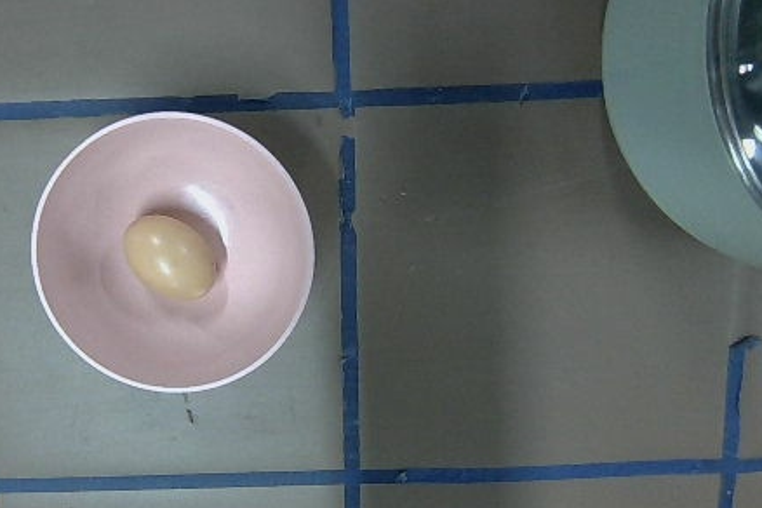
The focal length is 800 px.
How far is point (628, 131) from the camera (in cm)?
44.7
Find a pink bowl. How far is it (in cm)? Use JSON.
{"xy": [188, 167], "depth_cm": 46.8}
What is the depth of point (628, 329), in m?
0.497
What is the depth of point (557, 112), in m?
0.473
